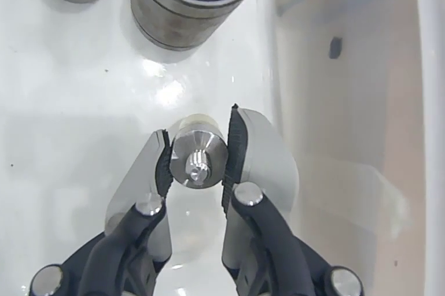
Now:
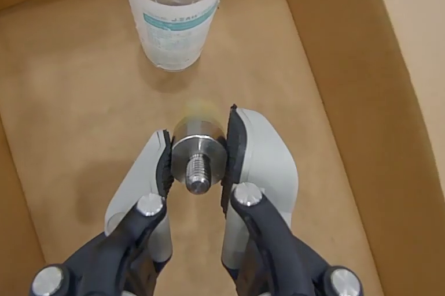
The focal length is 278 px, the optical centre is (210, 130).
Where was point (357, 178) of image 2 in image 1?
out of view
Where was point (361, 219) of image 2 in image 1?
out of view
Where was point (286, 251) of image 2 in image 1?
on the gripper
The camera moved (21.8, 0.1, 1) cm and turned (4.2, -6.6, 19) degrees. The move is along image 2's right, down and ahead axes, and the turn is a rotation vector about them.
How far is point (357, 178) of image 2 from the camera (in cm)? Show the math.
Same point in image 1: out of view, so can't triangulate
Depth by eye ≈ 18.1 cm
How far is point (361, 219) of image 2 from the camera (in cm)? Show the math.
Same point in image 1: out of view, so can't triangulate
Depth by eye ≈ 18.9 cm
